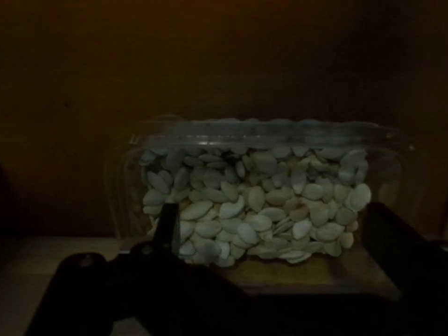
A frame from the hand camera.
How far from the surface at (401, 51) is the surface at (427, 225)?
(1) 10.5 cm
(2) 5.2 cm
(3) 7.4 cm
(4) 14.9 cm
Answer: 4
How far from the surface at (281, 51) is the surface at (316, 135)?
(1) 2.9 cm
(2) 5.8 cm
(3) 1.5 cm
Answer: 2
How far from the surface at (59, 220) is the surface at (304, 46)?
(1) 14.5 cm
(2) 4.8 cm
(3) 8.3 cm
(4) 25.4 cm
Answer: 4
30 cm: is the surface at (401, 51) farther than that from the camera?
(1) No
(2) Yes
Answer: 1
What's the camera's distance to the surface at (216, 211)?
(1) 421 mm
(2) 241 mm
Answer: 2
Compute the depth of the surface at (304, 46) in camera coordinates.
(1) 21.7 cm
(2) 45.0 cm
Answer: 1
